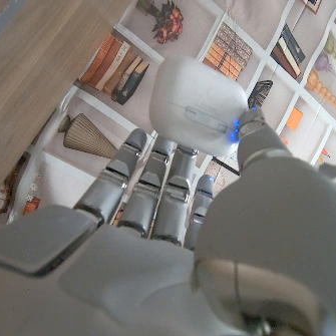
Prompt: Grasp planning: width of the case seen at (198, 94)?
A) 0.033m
B) 0.022m
C) 0.050m
D) 0.076m
Response: C) 0.050m

